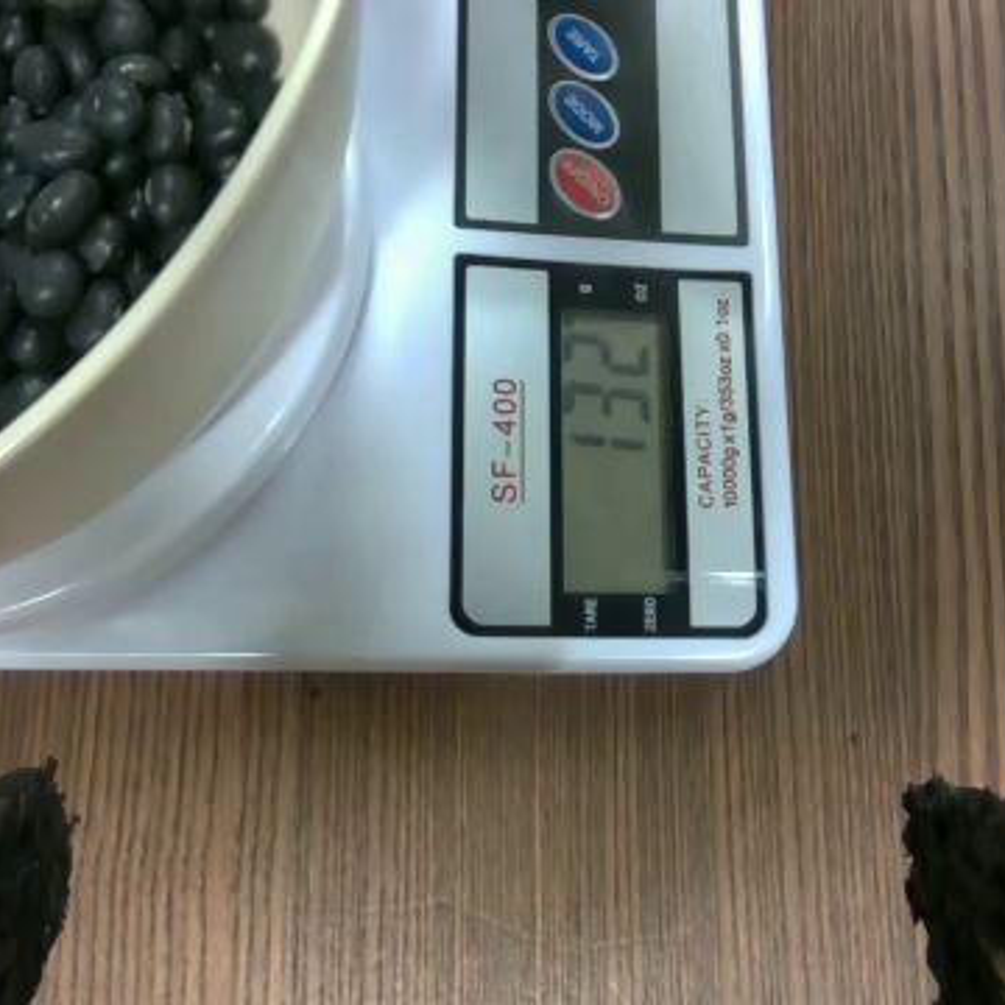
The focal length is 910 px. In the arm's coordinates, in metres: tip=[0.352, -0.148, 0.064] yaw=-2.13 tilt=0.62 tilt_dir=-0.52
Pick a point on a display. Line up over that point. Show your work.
Display: pixel (609, 344)
Spot straight below the gripper: (517, 749)
Gap right in the image ≈ 0.017 m
Gap up in the image ≈ 0.073 m
Image right, in the arm's axes = (cos(yaw), sin(yaw)) = (cos(-2.13), sin(-2.13)) = (-0.531, -0.848)
Image up, in the arm's axes = (-sin(yaw), cos(yaw)) = (0.848, -0.531)
Move = gap right · image right + gap up · image up = 0.017 · (-0.531, -0.848) + 0.073 · (0.848, -0.531) = (0.053, -0.053) m
Goal = tip + move = (0.352, -0.148) + (0.053, -0.053) = (0.405, -0.201) m
Distance to move = √(0.053² + (-0.053)²) = 0.075 m
Lined up already (within 0.02 m)? 0.075 ≥ 0.02, so no
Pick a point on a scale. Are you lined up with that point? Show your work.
Scale: pixel (481, 492)
Spot straight below the gripper: (517, 749)
Gap right in the image ≈ -0.006 m
Gap up in the image ≈ 0.045 m
Image right, in the arm's axes = (cos(yaw), sin(yaw)) = (cos(-2.13), sin(-2.13)) = (-0.531, -0.848)
Image up, in the arm's axes = (-sin(yaw), cos(yaw)) = (0.848, -0.531)
Move = gap right · image right + gap up · image up = -0.006 · (-0.531, -0.848) + 0.045 · (0.848, -0.531) = (0.041, -0.019) m
Goal = tip + move = (0.352, -0.148) + (0.041, -0.019) = (0.393, -0.167) m
Distance to move = √(0.041² + (-0.019)²) = 0.045 m
Lined up (within 0.02 m)? 0.045 ≥ 0.02, so no
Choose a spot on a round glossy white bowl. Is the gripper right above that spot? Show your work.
Round glossy white bowl: pixel (76, 464)
Spot straight below the gripper: (517, 749)
Gap right in the image ≈ -0.038 m
Gap up in the image ≈ 0.034 m
Image right, in the arm's axes = (cos(yaw), sin(yaw)) = (cos(-2.13), sin(-2.13)) = (-0.531, -0.848)
Image up, in the arm's axes = (-sin(yaw), cos(yaw)) = (0.848, -0.531)
Move = gap right · image right + gap up · image up = -0.038 · (-0.531, -0.848) + 0.034 · (0.848, -0.531) = (0.049, 0.014) m
Goal = tip + move = (0.352, -0.148) + (0.049, 0.014) = (0.401, -0.134) m
Distance to move = √(0.049² + 0.014²) = 0.051 m
Lined up (within 0.02 m)? 0.051 ≥ 0.02, so no
